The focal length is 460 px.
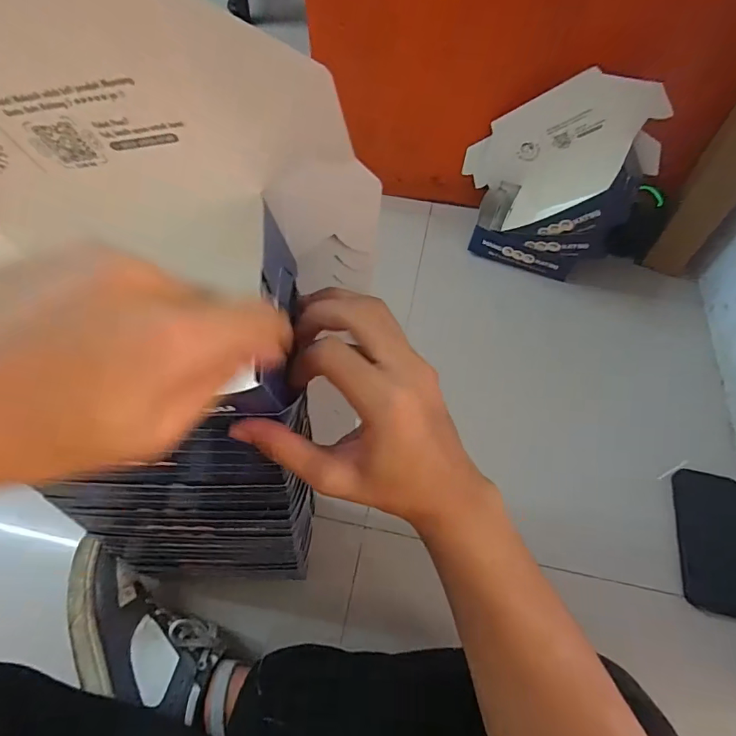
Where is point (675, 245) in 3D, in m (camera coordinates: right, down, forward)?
(0.527, -0.210, 0.783)

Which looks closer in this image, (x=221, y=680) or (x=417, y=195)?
(x=221, y=680)

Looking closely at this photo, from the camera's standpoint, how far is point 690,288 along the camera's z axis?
31.22 inches

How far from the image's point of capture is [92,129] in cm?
22.0

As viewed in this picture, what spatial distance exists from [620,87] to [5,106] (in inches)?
28.57

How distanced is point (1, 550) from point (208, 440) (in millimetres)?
456

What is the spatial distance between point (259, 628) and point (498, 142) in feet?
2.638

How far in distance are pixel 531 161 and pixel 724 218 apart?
0.315 meters

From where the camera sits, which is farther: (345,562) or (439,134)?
(439,134)

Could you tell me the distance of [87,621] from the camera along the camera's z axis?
43.5 centimetres

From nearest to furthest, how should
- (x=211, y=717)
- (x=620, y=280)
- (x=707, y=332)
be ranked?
1. (x=211, y=717)
2. (x=707, y=332)
3. (x=620, y=280)

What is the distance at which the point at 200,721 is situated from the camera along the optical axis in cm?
42.4

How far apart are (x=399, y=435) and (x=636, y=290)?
0.786m

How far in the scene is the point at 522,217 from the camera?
0.852 metres

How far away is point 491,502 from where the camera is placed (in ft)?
0.852

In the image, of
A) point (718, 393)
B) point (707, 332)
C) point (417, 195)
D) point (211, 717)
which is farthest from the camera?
point (417, 195)

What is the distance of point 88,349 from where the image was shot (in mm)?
132

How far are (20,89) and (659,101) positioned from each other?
757 mm

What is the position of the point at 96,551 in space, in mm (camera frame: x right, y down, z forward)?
(-275, 186, 464)

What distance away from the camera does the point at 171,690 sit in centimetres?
42.8

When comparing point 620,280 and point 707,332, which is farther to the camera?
point 620,280

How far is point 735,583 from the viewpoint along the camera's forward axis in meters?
0.516

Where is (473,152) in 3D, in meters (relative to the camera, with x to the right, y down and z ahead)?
(0.187, -0.381, 0.811)
